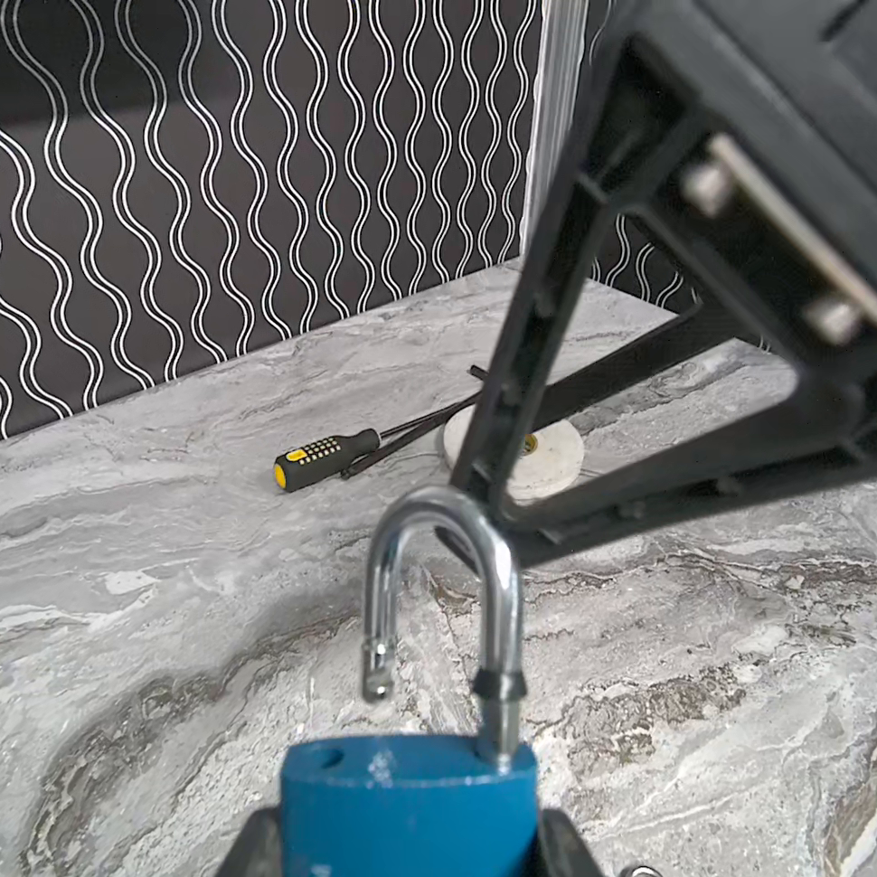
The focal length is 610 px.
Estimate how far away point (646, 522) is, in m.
0.10
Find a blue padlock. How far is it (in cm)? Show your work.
Location: (410, 815)
Endpoints: (285, 759), (532, 754)
Size in the image = √((532 - 285)² + (759 - 754)²) = 247 px
Physical size ≈ 3.6 cm
Depth = focal length × physical size / size in the image = 610 × 3.6 / 247 = 8.9 cm
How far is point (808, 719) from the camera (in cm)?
34.3
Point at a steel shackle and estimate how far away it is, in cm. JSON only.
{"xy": [434, 506], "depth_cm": 9.8}
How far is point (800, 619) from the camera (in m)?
0.39
